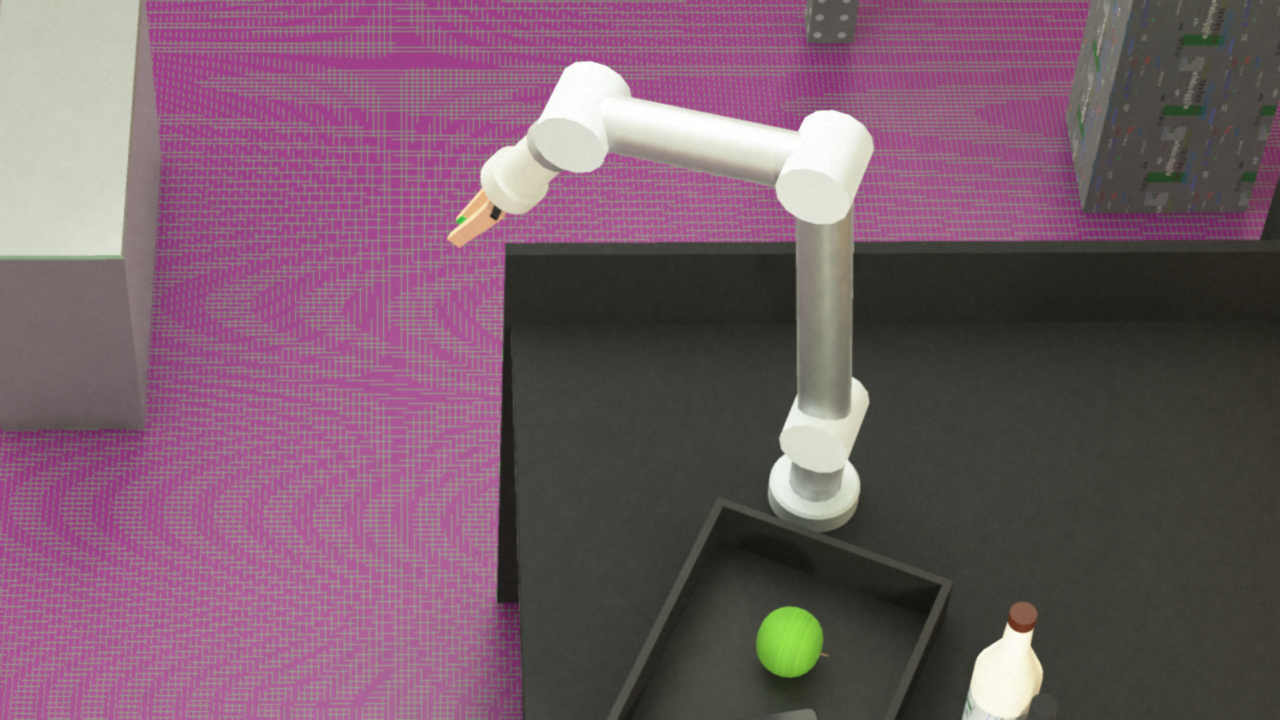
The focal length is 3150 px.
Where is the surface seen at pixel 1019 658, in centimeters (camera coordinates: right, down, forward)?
(41.8, 32.9, 346.5)

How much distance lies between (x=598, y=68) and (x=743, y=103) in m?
1.670

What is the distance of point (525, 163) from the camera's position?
3.571 metres

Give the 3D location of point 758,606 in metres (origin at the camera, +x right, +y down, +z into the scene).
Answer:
(0.142, 0.296, 3.775)

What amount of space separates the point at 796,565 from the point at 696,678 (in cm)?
20.3

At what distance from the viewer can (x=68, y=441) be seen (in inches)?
183.65

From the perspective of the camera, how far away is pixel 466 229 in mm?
3678

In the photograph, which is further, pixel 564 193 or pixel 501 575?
pixel 564 193

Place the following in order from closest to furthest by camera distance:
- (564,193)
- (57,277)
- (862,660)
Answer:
1. (862,660)
2. (57,277)
3. (564,193)

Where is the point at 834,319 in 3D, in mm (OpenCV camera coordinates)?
(221, -46, 3581)

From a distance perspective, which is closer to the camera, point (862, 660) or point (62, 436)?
point (862, 660)

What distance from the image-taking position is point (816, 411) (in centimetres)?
370.5

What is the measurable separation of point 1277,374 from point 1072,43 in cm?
136.7

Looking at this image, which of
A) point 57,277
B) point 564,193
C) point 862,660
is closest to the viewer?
point 862,660

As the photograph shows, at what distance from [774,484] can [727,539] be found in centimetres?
9.2

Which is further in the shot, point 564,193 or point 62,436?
point 564,193

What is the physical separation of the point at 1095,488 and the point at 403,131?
160.1 centimetres

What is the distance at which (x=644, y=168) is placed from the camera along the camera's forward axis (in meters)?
5.067

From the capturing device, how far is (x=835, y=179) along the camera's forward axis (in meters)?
3.379

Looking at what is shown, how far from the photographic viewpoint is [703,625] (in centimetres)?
375.4

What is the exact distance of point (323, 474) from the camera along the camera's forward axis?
465.0cm

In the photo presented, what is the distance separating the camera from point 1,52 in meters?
4.615

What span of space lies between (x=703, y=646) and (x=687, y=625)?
0.114ft
